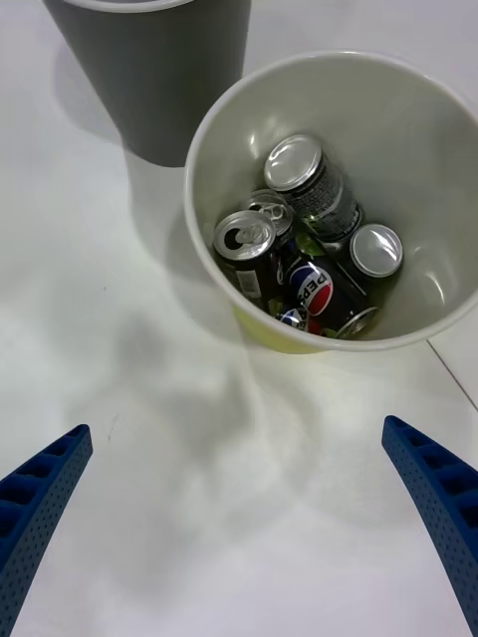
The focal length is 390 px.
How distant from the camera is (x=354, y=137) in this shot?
0.32m

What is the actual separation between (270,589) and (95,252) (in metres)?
0.42

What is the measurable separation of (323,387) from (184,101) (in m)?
0.33

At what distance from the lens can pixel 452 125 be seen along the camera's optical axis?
0.875 ft

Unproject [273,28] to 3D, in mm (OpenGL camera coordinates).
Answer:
(54, 411, -541)

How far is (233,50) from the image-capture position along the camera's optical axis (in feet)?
1.17

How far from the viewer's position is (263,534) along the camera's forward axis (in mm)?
409

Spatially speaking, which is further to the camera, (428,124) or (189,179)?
(428,124)

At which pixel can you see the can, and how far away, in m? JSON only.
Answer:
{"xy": [310, 288], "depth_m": 0.349}

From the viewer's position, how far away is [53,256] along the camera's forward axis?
0.47 meters

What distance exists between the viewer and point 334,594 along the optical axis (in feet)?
1.30

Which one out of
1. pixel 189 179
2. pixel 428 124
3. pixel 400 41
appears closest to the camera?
pixel 189 179

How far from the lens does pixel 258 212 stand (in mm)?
318

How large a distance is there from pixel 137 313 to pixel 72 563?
0.27m

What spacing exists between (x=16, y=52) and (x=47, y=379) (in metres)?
0.46

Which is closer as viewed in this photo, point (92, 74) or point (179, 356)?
point (92, 74)

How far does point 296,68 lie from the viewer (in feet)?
0.89

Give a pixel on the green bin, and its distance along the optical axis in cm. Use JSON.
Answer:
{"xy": [399, 128], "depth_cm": 29.6}

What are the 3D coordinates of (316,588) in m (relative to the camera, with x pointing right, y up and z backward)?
(0.084, -0.276, -0.398)
